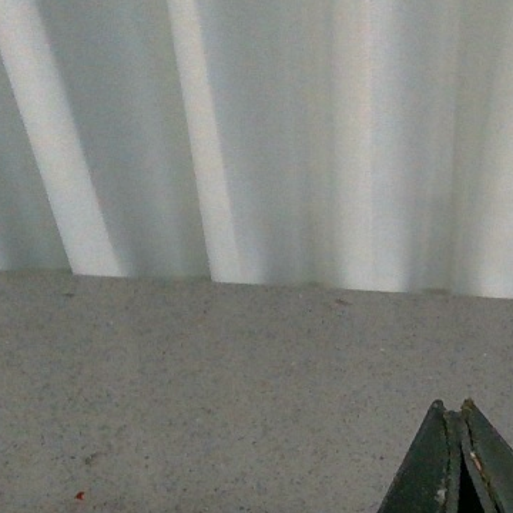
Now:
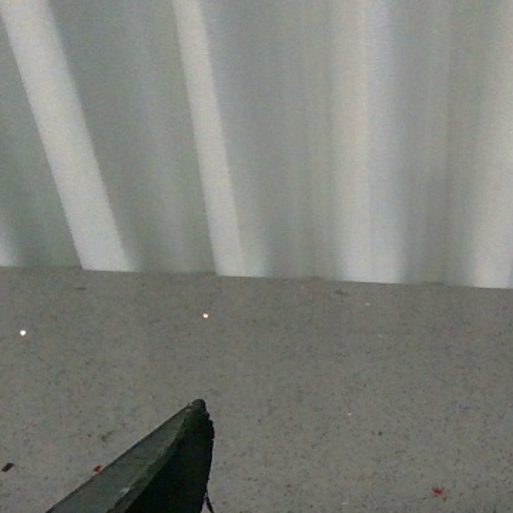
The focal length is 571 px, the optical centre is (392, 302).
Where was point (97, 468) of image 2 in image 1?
[80, 494]
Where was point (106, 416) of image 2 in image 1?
[91, 437]
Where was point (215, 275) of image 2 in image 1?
[211, 282]
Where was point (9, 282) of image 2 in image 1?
out of view
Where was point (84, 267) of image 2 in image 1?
[75, 271]
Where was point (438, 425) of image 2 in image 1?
hidden
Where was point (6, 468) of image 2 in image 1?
out of view
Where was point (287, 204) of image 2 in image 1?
[286, 209]
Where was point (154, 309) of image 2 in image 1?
[146, 319]
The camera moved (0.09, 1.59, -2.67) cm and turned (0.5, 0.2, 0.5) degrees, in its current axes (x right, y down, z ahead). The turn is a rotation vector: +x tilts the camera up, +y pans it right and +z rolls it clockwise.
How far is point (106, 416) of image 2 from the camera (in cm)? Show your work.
Same point in image 1: (91, 437)
Lens distortion: small
Without the rotation = (91, 437) rotated by (-0.5, -0.2, -0.5) degrees = (89, 445)
Disparity in y = 445 − 416 = 29 px
Pixels from centre = 445 − 302 = 143 px
Depth = (focal length × move down − pixels from centre × move ahead) / disparity = (571 × 1.59 − 143 × (-2.67)) / 29 = (907.89 − (-381.81)) / 29 = 1289.7 / 29 = 44.5 cm
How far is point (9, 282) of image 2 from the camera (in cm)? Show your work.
Same point in image 1: out of view, so can't triangulate
Estimated depth ≈ 60.4 cm
